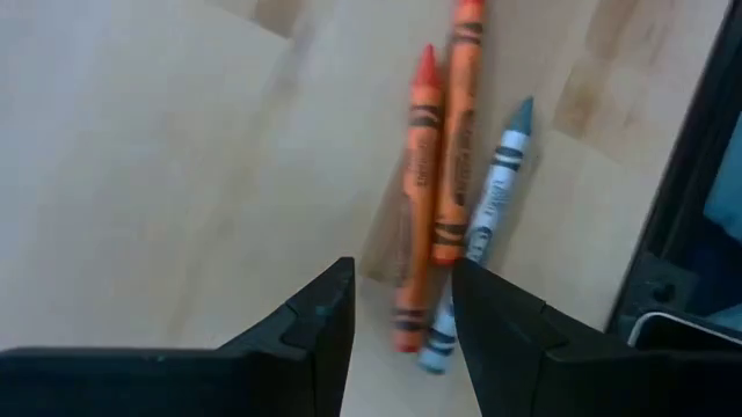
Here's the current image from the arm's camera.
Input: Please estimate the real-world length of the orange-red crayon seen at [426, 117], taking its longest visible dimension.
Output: The length of the orange-red crayon seen at [426, 117] is about 9.4 centimetres.
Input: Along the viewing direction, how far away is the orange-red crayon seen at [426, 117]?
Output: From the viewpoint of this photo, the orange-red crayon seen at [426, 117] is 11.3 centimetres away.
